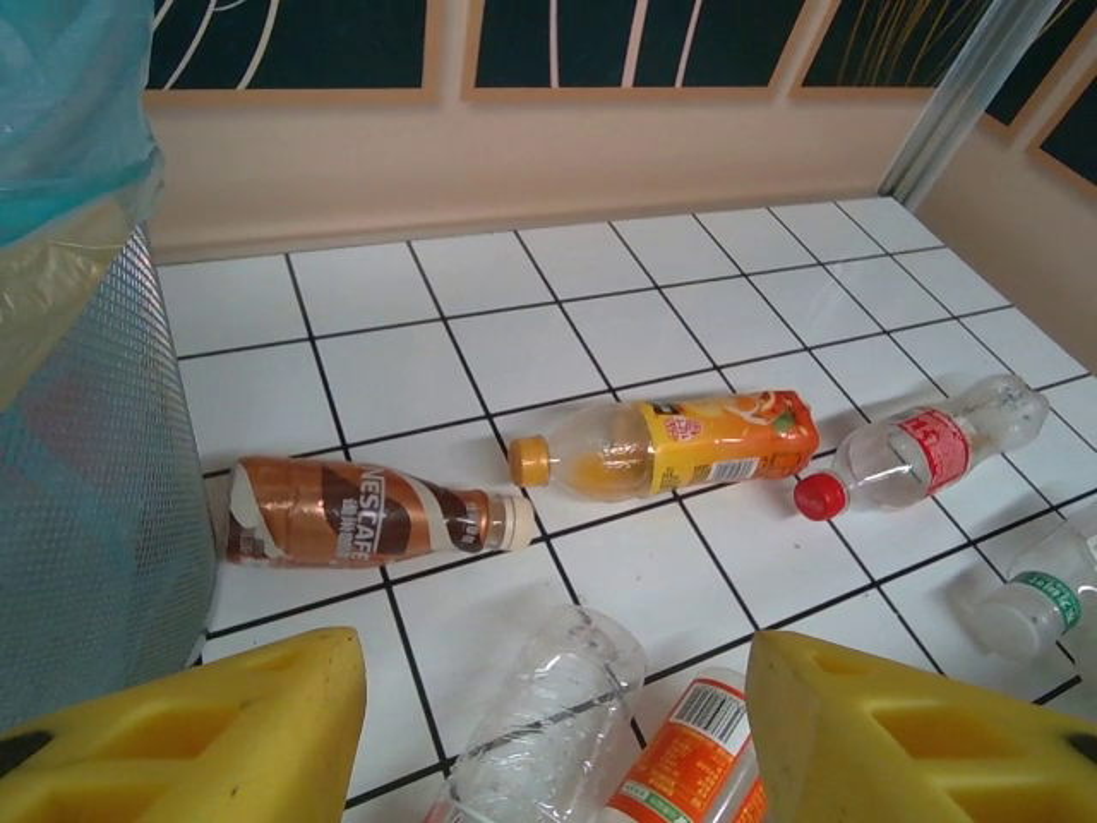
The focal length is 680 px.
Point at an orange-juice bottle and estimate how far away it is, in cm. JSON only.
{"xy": [611, 453], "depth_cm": 40.9}
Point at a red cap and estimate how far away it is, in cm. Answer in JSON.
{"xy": [820, 496], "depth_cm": 43.6}
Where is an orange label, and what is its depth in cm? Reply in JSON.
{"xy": [732, 438], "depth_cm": 42.8}
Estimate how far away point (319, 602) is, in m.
0.368
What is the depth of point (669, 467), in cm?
41.5
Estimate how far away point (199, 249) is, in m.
0.532
